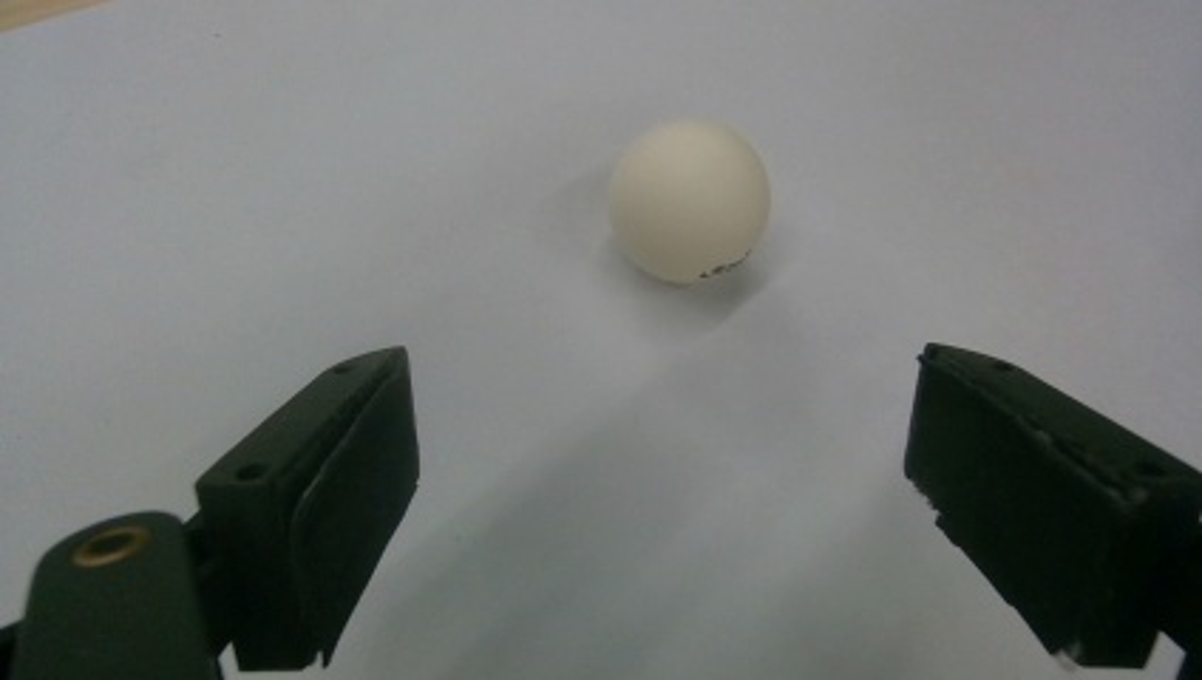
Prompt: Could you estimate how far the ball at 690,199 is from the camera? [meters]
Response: It's about 0.139 meters away.

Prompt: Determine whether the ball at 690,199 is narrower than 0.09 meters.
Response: Yes.

